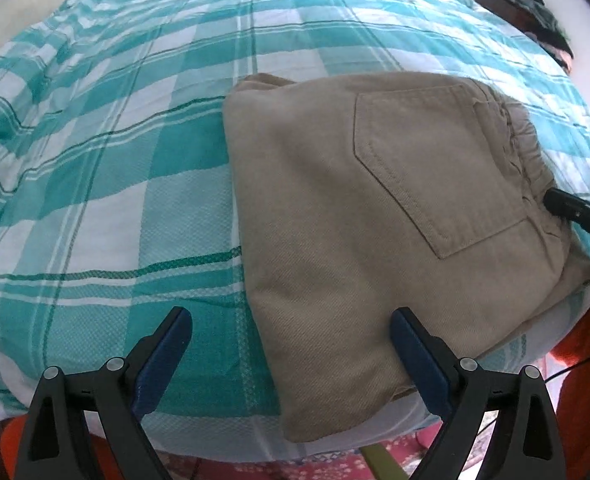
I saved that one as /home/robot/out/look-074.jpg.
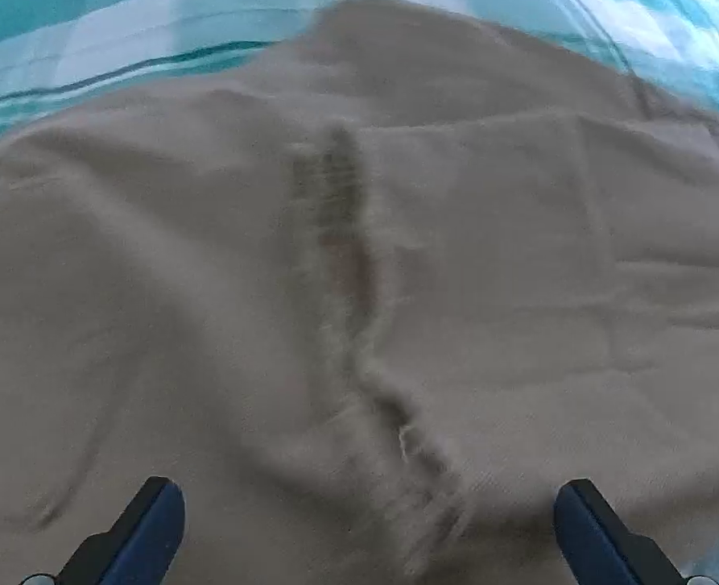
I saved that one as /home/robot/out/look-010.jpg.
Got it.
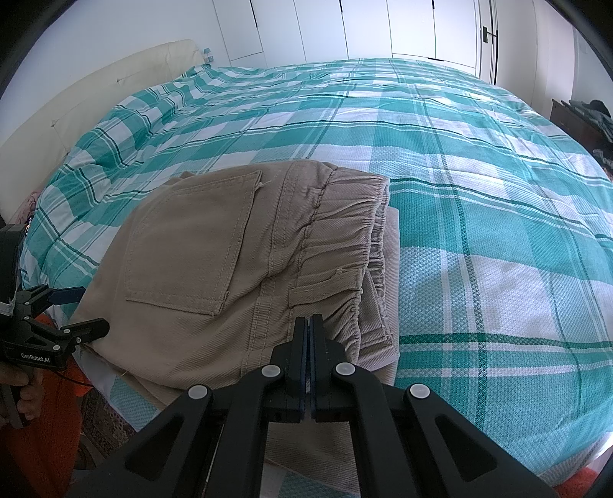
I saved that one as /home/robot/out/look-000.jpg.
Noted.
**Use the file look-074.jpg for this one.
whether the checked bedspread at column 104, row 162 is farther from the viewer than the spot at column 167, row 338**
yes

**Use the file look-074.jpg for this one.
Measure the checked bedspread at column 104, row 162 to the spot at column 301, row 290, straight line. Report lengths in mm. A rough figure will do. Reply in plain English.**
The actual distance between the checked bedspread at column 104, row 162 and the spot at column 301, row 290 is close to 237 millimeters.

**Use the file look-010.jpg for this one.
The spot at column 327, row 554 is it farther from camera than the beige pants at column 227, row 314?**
no

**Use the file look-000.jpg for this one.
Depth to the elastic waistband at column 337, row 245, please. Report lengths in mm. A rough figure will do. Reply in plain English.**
Measured from the camera, the elastic waistband at column 337, row 245 is 142 millimeters away.

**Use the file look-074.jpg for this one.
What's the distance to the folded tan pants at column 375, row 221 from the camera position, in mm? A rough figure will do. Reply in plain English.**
Relative to the camera, the folded tan pants at column 375, row 221 sits at a depth of 126 millimeters.

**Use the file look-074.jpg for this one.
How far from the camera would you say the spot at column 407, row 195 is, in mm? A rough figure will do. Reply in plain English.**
The camera sees the spot at column 407, row 195 at a depth of 129 millimeters.

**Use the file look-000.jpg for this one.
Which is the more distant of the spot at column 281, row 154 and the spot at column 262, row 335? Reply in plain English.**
Between the spot at column 281, row 154 and the spot at column 262, row 335, the greater distance from the camera belongs to the spot at column 281, row 154.

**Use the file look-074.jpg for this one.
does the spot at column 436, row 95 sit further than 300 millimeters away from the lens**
no

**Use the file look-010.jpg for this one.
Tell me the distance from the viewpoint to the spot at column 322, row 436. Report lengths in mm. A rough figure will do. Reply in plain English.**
The estimated depth of the spot at column 322, row 436 from the camera is 129 millimeters.

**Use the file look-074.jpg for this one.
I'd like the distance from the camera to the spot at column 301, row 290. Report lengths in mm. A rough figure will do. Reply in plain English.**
The depth of the spot at column 301, row 290 is 119 millimeters.

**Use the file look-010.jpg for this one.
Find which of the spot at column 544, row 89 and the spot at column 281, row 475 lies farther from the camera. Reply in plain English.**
Ranking the spot at column 544, row 89 and the spot at column 281, row 475 by depth, the farther comes out as the spot at column 544, row 89.

